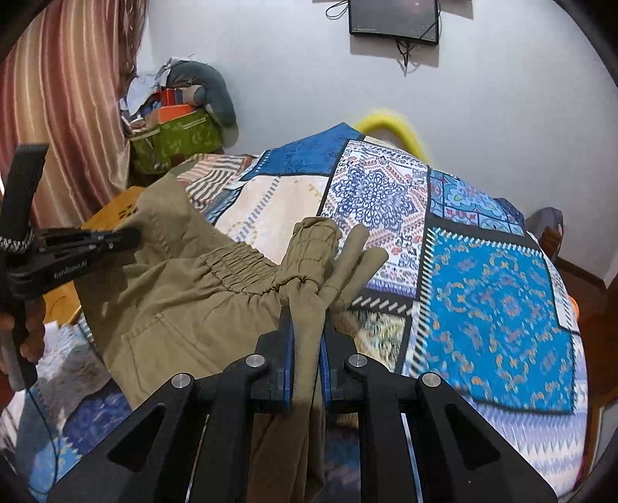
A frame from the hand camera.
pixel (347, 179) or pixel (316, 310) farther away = Pixel (347, 179)
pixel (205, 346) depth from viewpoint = 153 mm
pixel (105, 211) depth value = 548 mm
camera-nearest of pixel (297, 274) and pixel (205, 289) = Pixel (297, 274)
